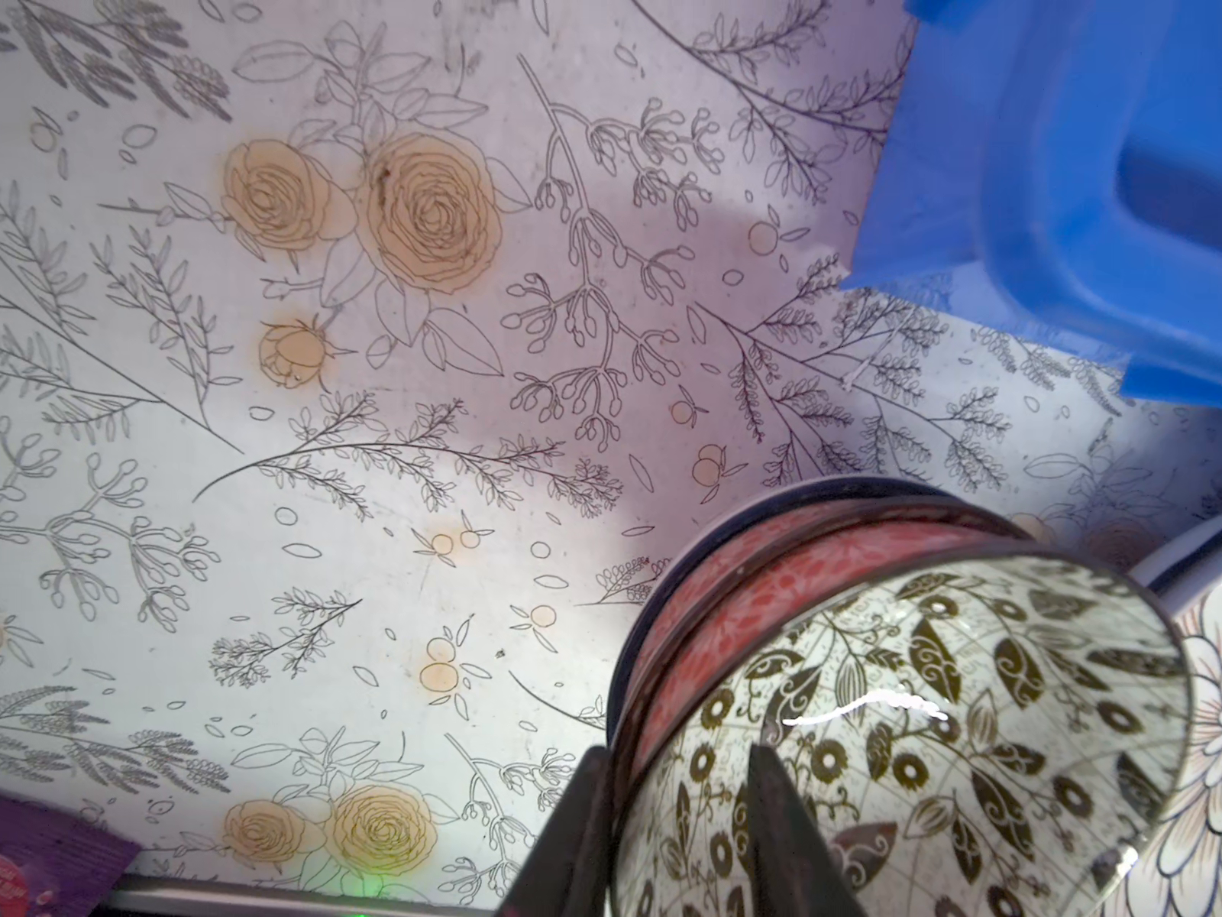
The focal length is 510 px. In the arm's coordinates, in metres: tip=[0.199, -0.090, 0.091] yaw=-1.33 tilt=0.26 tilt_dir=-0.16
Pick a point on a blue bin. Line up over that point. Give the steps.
Blue bin: at (1114, 183)
Going straight down, the gripper lands at: (652, 580)
Error right in the image ≈ 0.055 m
Error up in the image ≈ 0.090 m
Image right, in the arm's axes = (cos(yaw), sin(yaw)) = (cos(-1.33), sin(-1.33)) = (0.238, -0.971)
Image up, in the arm's axes = (-sin(yaw), cos(yaw)) = (0.971, 0.238)
Move = error right × image right + error up × image up = 0.055 × (0.238, -0.971) + 0.090 × (0.971, 0.238) = (0.100, -0.032) m
Target = tip + move = (0.199, -0.090) + (0.100, -0.032) = (0.299, -0.122) m
Length of the move = √(0.100² + (-0.032)²) = 0.105 m
Already lined up (within 0.02 m)? 0.105 ≥ 0.02, so no
